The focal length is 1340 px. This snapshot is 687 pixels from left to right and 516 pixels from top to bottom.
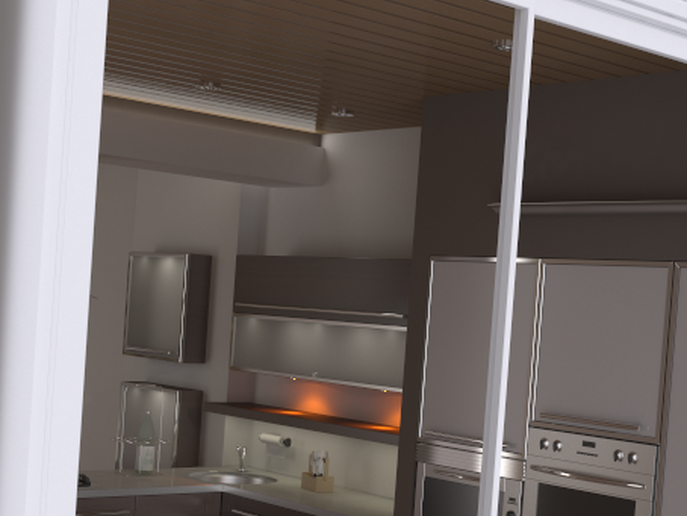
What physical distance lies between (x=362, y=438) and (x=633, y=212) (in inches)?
79.3

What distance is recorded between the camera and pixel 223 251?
290 inches

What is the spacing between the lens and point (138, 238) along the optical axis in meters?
8.03

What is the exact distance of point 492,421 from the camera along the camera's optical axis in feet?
9.57

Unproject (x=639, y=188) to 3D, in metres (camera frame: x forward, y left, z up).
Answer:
(4.73, -1.04, 0.24)

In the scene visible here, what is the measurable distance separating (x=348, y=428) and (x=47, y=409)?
412 cm

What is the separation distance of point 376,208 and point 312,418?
1.09 meters

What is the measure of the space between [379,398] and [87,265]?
440 centimetres

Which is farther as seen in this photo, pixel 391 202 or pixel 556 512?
pixel 391 202

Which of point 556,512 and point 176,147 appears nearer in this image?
point 556,512

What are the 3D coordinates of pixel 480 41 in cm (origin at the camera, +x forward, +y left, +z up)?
(440, -44, 70)

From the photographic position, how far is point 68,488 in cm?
222

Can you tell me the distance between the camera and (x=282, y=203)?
23.8 feet

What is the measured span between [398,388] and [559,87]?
1636mm

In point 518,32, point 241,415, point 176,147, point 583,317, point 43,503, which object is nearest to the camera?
point 43,503

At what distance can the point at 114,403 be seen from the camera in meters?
8.39

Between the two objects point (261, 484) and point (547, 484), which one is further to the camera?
point (261, 484)

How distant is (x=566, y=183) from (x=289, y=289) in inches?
79.9

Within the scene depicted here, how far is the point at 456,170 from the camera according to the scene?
5.42m

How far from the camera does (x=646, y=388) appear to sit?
463 cm

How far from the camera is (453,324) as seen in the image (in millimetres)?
5373

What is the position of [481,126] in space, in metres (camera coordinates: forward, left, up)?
(5.33, -0.55, 0.52)

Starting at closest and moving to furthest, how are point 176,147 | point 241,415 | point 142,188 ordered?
point 176,147, point 241,415, point 142,188
